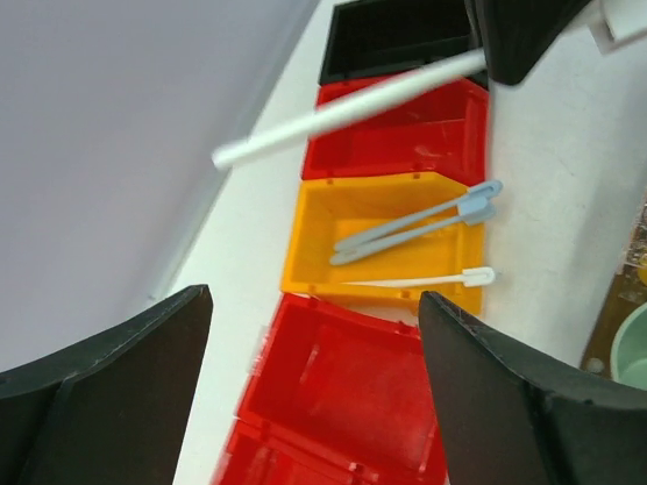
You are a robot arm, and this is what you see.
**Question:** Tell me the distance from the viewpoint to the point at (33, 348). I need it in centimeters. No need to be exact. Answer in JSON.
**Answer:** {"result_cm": 51}

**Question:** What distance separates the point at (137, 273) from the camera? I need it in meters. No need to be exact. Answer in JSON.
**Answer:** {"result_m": 0.60}

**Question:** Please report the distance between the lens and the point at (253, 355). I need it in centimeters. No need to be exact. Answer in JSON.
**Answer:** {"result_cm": 51}

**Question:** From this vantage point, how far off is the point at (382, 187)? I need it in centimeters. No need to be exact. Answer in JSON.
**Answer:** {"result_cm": 44}

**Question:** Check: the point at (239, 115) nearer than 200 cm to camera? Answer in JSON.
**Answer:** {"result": true}

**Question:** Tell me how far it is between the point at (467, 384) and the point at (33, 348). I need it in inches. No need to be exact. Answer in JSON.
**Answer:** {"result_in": 22}

